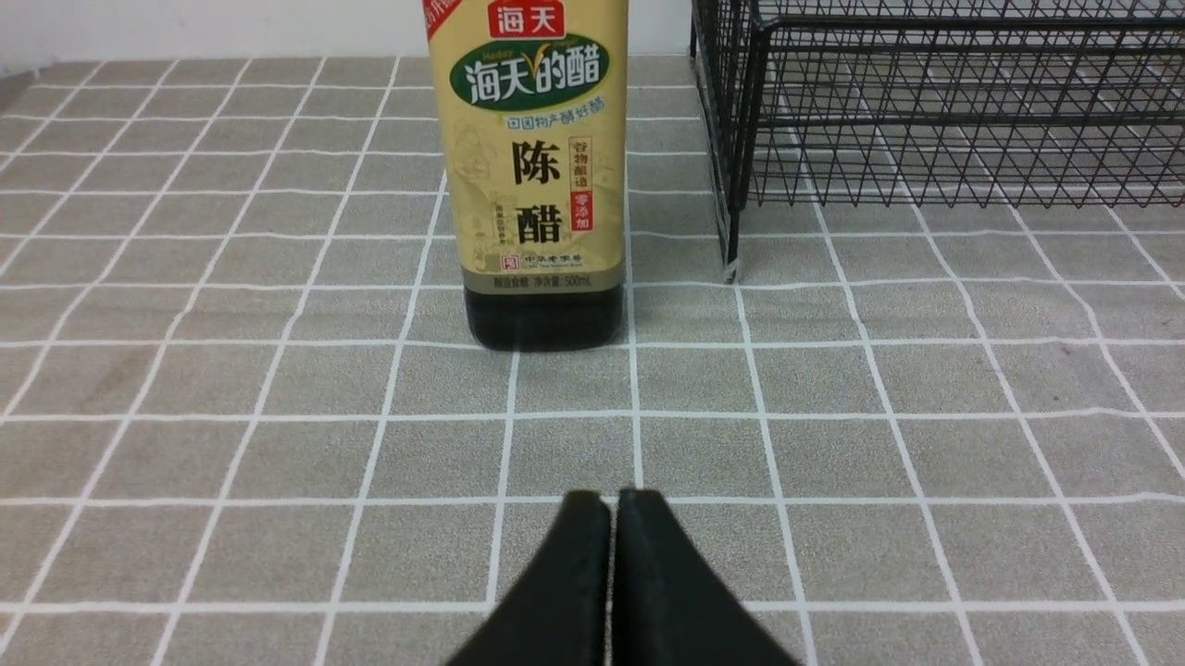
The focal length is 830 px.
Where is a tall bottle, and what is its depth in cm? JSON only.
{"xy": [529, 54], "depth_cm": 26.4}
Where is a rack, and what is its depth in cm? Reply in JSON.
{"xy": [841, 89], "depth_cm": 51.3}
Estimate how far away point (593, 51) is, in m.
0.267
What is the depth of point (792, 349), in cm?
34.6
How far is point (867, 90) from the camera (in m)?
0.513
